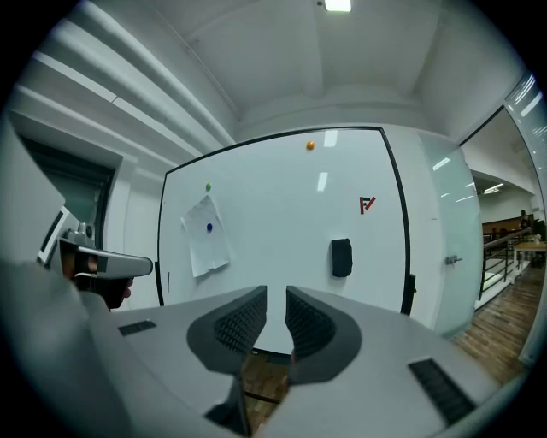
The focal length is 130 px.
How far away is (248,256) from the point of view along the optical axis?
1.490ft

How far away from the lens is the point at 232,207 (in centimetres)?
49.7

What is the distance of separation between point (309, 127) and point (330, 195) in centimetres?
149.7

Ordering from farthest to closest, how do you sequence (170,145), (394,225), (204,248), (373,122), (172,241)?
(373,122), (170,145), (172,241), (204,248), (394,225)

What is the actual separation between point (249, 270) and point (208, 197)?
1.144ft

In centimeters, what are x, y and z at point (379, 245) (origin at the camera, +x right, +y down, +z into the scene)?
(33.2, 7.6, 34.3)

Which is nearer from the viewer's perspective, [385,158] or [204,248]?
[385,158]

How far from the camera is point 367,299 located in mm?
329

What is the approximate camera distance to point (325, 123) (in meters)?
1.343

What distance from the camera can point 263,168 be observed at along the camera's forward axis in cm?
48.4

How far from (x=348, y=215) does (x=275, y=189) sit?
0.863ft

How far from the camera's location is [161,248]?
0.608 m

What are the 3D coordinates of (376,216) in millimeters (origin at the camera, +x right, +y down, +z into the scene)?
(327, -17, 357)

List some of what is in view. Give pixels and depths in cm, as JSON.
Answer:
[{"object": "eraser", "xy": [341, 257], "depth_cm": 34.7}]

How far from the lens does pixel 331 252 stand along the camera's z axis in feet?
1.255

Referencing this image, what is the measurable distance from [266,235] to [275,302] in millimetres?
237

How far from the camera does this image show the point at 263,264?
1.427 ft

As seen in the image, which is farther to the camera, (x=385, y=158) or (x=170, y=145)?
(x=170, y=145)
